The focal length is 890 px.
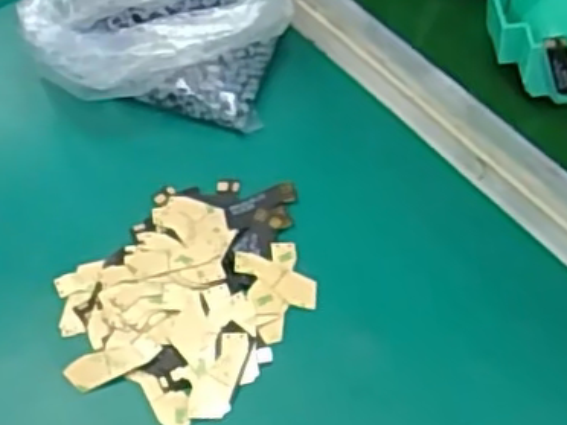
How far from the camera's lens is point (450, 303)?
0.351 meters

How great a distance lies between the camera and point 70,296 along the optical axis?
0.361 m

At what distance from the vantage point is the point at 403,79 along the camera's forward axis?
43.6cm

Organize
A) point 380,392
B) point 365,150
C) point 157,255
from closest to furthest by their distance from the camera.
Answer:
point 380,392
point 157,255
point 365,150

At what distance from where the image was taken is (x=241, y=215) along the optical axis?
377 mm

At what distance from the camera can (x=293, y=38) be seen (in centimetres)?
45.0

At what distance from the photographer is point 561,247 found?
36.7 cm

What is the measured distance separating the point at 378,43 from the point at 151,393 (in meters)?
0.223

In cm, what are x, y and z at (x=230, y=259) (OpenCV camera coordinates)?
(-2.1, 1.9, 36.1)

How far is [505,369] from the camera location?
33.2cm

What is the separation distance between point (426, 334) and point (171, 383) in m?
0.099

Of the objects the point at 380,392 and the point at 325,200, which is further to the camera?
the point at 325,200

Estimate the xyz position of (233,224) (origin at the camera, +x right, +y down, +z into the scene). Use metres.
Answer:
(-0.021, 0.005, 0.373)

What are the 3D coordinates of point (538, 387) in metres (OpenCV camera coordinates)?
(0.093, 0.064, 0.326)

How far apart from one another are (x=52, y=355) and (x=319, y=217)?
0.126 meters

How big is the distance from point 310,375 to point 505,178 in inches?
5.09

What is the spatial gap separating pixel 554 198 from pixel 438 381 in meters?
0.108

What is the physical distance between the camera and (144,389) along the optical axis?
1.093 ft

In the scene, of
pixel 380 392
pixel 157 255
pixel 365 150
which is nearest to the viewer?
pixel 380 392

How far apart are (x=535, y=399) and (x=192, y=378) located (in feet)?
0.412

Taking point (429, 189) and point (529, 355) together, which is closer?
point (529, 355)

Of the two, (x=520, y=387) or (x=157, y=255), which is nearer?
(x=520, y=387)

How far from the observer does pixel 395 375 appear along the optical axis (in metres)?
0.331
